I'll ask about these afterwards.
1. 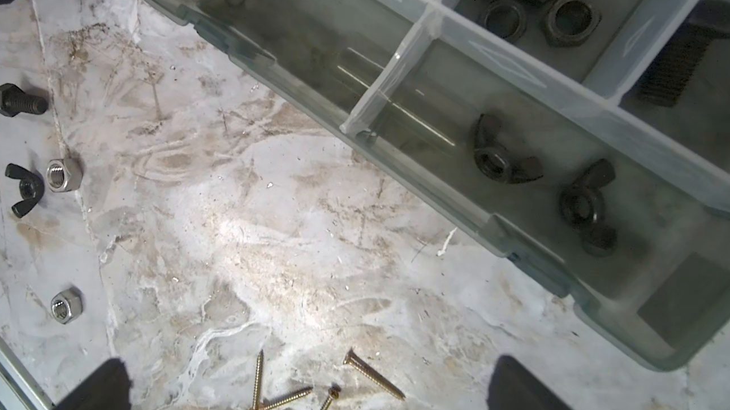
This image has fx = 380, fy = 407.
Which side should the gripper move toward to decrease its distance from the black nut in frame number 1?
Right.
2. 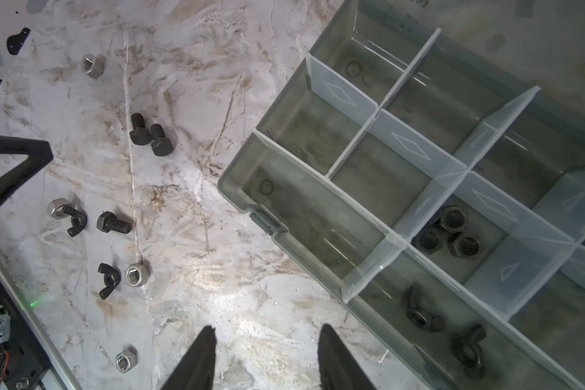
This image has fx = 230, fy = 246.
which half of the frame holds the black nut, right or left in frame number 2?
Right.
